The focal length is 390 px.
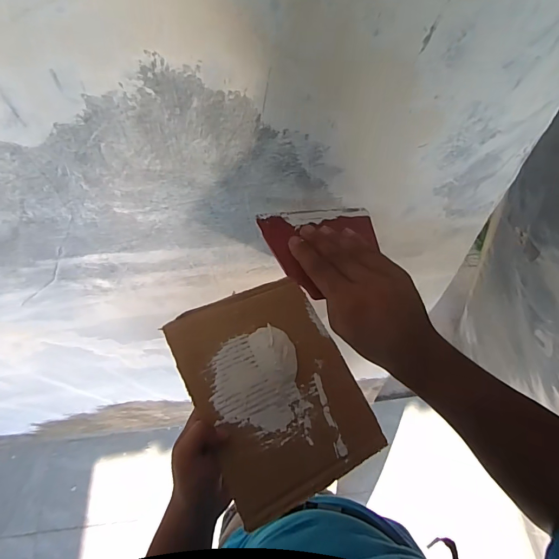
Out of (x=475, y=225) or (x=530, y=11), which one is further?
(x=475, y=225)

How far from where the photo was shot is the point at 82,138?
0.326 m

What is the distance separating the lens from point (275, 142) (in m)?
0.348

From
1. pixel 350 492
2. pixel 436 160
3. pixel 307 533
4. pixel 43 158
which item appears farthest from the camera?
pixel 350 492

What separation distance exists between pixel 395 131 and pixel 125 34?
230 millimetres

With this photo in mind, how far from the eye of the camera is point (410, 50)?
28.6 cm

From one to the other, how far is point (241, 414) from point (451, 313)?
134.3 cm

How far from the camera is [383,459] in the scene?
4.505 feet

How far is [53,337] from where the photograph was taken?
25.89 inches

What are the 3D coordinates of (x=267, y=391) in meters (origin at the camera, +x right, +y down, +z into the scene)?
(-0.014, 0.128, 0.439)

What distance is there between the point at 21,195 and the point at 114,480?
134.8 cm

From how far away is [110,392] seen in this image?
0.991 meters

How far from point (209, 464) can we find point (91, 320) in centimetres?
34.5

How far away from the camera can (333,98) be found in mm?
313

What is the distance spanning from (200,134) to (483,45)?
231 mm

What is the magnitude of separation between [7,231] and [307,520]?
1.545ft

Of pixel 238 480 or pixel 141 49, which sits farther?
pixel 238 480

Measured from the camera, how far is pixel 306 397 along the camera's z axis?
1.474ft

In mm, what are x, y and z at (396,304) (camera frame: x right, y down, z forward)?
(102, 21, 334)

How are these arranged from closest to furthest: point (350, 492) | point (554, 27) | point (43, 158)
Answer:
point (554, 27)
point (43, 158)
point (350, 492)

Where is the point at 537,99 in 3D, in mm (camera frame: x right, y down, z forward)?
(222, -155, 331)

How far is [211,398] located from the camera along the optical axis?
0.418 metres
